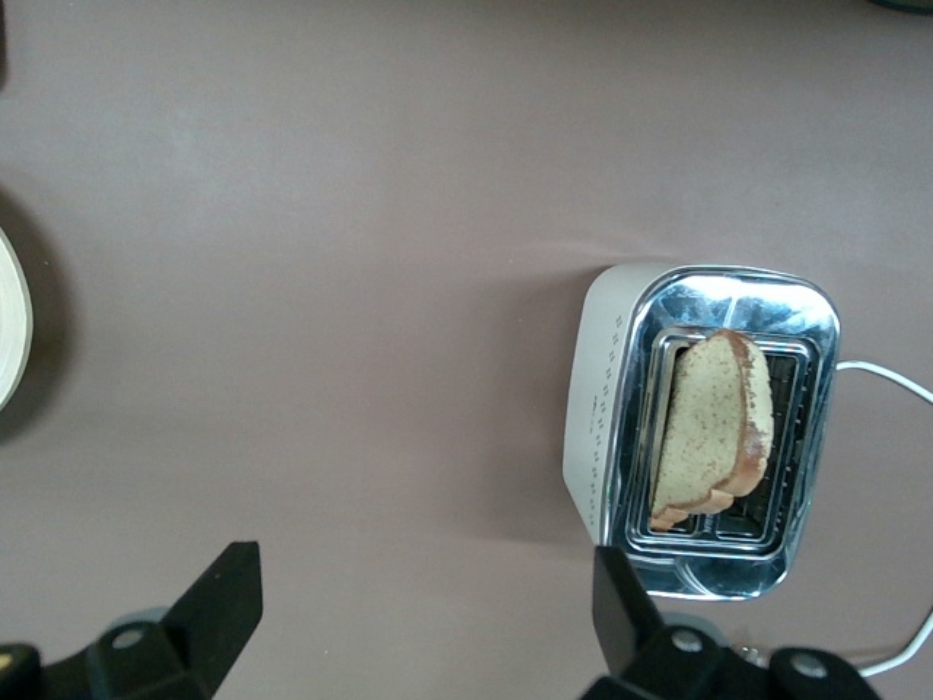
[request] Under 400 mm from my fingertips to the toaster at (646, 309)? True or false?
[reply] true
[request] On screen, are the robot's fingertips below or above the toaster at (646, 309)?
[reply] below
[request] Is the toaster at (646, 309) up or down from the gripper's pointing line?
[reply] up
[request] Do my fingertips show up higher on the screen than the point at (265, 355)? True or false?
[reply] false
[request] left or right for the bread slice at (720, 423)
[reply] right
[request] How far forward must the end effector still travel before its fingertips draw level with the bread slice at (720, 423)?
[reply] about 170 mm
